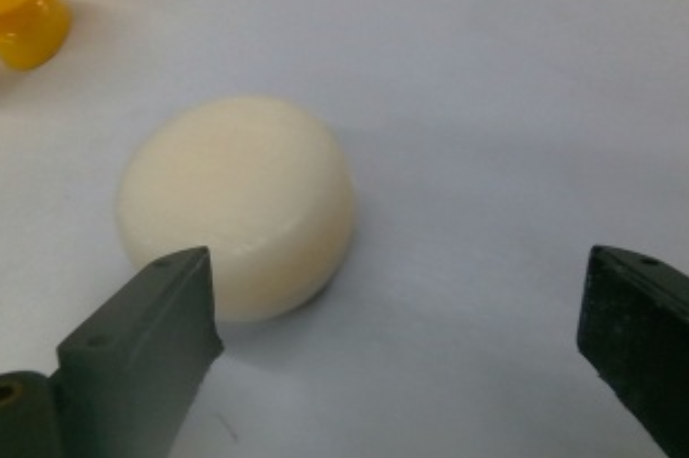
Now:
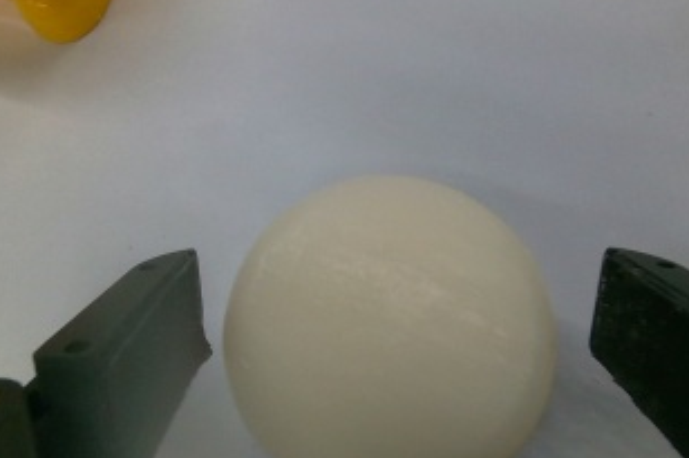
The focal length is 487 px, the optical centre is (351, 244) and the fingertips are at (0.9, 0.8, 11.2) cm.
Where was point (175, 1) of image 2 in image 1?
[114, 36]
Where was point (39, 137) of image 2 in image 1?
[0, 132]
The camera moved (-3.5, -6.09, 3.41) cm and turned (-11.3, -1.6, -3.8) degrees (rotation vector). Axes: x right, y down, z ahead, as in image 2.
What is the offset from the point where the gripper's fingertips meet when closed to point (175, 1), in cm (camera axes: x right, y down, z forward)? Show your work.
In image 1: (114, 36)
Lens distortion: small
With the camera's turn undone = (114, 36) rotated by (11.3, 1.6, 3.8) degrees = (123, -103)
Shift in y = -103 - 1 = -104 px
Pixels from centre = -103 - 244 = -347 px
Depth = (focal length * move down - pixels from centre * move ahead) / shift = (487 * (-6.09) - (-347) * 3.41) / (-104) = (-2965.83 - (-1183.27)) / (-104) = -1782.56 / (-104) = 17.1 cm
Right of the camera = (x - centre x) * depth / focal length = (175 - 351) * 17.1 / 487 = -6.2 cm
Down from the camera = (y - centre y) * depth / focal length = (1 - 244) * 17.1 / 487 = -8.5 cm
From the fingertips = (right, down, depth) - fingertips = (-6.2, -8.5, 17.1) - (0.9, 0.8, 11.2) = (-7.1, -9.3, 5.9) cm
Would the fingertips close on that exact spot? no
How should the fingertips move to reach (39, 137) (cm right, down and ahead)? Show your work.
In image 1: (0, 132)
Lens distortion: small
With the camera's turn undone = (0, 132) rotated by (11.3, 1.6, 3.8) degrees = (8, 3)
Shift in y = 3 - 137 = -134 px
Pixels from centre = 3 - 244 = -241 px
Depth = (focal length * move down - pixels from centre * move ahead) / shift = (487 * (-6.09) - (-241) * 3.41) / (-134) = (-2965.83 - (-821.81)) / (-134) = -2144.02 / (-134) = 16.0 cm
Right of the camera: about -10.4 cm
Down from the camera: about -3.6 cm
From the fingertips = (right, down, depth) - fingertips = (-10.4, -3.6, 16.0) - (0.9, 0.8, 11.2) = (-11.3, -4.4, 4.8) cm
Would the fingertips close on that exact spot? no
